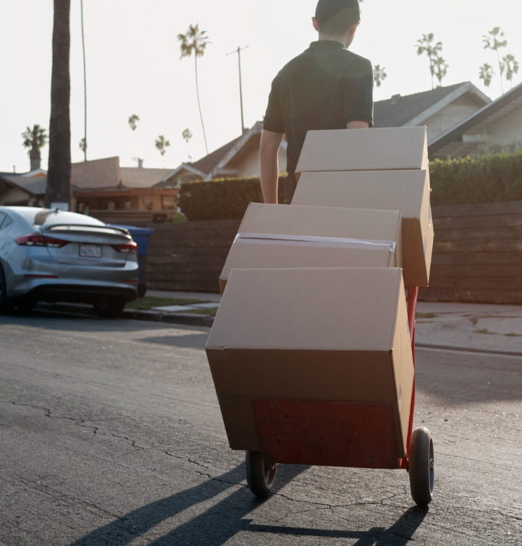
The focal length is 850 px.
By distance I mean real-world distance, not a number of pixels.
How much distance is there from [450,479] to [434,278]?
933 centimetres

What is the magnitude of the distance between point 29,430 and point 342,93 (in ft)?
8.83

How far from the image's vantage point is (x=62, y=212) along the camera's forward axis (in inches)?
498

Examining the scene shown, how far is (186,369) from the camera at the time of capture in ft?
24.1

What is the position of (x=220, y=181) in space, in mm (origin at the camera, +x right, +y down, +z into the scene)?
(-881, -1999, 18478)

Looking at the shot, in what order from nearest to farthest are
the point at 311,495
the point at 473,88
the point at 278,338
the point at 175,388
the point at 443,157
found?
1. the point at 278,338
2. the point at 311,495
3. the point at 175,388
4. the point at 443,157
5. the point at 473,88

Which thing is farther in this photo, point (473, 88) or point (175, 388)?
point (473, 88)

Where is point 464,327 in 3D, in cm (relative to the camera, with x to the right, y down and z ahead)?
(234, 63, 989)

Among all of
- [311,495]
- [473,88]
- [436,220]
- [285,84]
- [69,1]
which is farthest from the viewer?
[473,88]

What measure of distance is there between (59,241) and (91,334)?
240cm

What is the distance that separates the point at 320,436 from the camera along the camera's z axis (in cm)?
318

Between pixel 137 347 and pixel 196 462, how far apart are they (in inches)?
182

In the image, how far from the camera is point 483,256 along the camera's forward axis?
1217cm

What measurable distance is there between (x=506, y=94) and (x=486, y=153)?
1.52 meters

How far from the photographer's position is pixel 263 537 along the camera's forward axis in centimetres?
321

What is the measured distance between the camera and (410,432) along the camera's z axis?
332 cm

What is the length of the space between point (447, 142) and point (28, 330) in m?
14.3

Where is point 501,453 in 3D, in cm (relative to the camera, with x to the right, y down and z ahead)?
(122, 92, 438)

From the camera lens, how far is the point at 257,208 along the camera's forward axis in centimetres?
340

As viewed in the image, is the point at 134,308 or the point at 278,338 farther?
the point at 134,308

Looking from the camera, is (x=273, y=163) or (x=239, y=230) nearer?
(x=239, y=230)

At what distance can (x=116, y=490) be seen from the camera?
150 inches

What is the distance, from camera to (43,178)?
4772 cm
